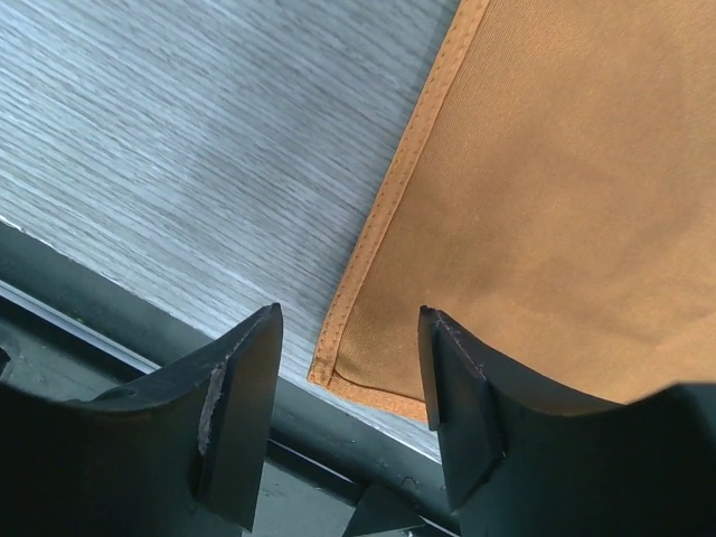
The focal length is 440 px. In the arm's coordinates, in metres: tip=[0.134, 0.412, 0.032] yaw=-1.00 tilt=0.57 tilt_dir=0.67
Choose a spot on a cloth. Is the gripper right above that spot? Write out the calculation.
Cloth: pixel (543, 212)
Spot straight below the gripper: (353, 308)
Gap right in the picture ≈ 0.064 m
Gap up in the picture ≈ 0.036 m
Picture right, in the arm's axes = (cos(yaw), sin(yaw)) = (cos(-1.00), sin(-1.00)) = (0.540, -0.841)
Picture up, in the arm's axes = (-sin(yaw), cos(yaw)) = (0.841, 0.540)
Move = gap right × picture right + gap up × picture up = 0.064 × (0.540, -0.841) + 0.036 × (0.841, 0.540) = (0.065, -0.034) m
Target = tip + move = (0.134, 0.412) + (0.065, -0.034) = (0.199, 0.378) m
Distance to move = √(0.065² + (-0.034)²) = 0.073 m
Lined up (within 0.02 m)? 0.073 ≥ 0.02, so no
